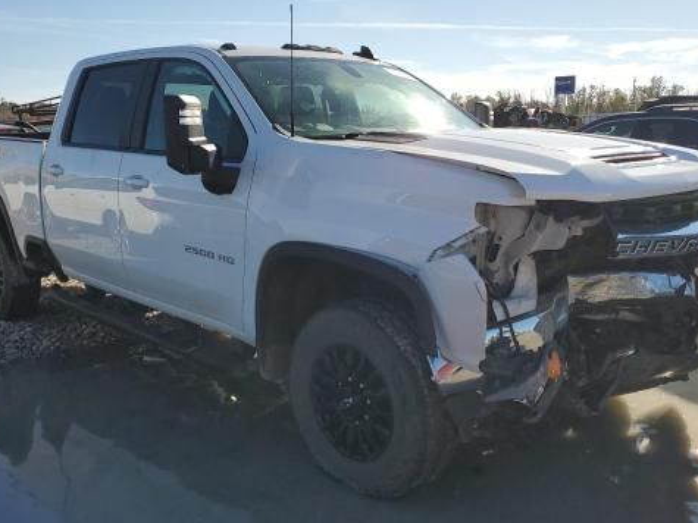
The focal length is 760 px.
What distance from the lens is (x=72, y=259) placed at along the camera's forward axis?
5.41m

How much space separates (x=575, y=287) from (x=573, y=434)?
129cm

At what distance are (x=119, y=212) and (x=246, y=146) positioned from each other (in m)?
1.25

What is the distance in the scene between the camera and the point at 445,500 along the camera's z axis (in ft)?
11.6

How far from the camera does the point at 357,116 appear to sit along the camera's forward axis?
167 inches

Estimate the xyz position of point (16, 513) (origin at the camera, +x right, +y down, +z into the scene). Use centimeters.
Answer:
(-151, 115, 347)

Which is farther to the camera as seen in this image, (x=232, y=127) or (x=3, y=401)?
(x=3, y=401)

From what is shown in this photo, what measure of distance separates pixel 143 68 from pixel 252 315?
6.35 ft

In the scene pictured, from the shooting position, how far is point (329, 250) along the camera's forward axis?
11.0 ft

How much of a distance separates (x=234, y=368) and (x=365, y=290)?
102 centimetres

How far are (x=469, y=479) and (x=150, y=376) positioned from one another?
2.53 metres

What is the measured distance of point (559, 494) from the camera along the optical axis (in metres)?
3.60

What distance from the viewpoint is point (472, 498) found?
3569 millimetres

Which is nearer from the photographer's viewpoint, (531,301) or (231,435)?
(531,301)

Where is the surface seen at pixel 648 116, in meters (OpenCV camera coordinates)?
(3.49, -1.69, 8.95)

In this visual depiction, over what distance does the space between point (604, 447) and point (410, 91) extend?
2371 millimetres

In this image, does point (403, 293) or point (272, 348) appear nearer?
point (403, 293)

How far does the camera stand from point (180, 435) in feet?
14.2

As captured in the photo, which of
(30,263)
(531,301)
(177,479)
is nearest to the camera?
(531,301)

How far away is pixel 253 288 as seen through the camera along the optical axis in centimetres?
377

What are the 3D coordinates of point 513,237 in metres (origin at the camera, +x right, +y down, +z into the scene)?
(0.66, -0.10, 3.08)

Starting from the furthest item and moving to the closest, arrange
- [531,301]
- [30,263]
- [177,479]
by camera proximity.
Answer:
1. [30,263]
2. [177,479]
3. [531,301]

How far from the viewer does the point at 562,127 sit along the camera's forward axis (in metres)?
14.3
